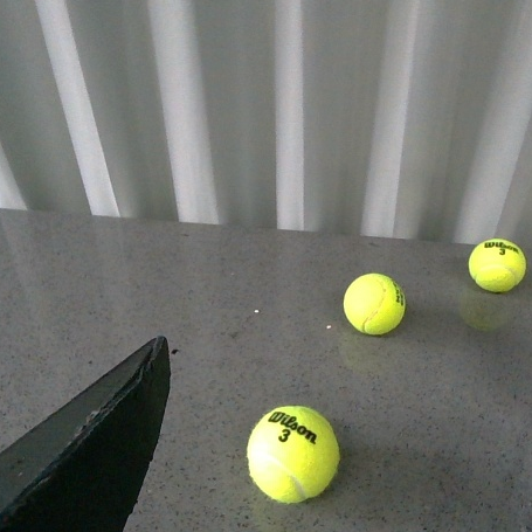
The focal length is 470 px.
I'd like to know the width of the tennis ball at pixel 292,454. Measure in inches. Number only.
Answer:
2.7
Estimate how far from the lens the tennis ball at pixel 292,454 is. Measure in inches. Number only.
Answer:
12.9
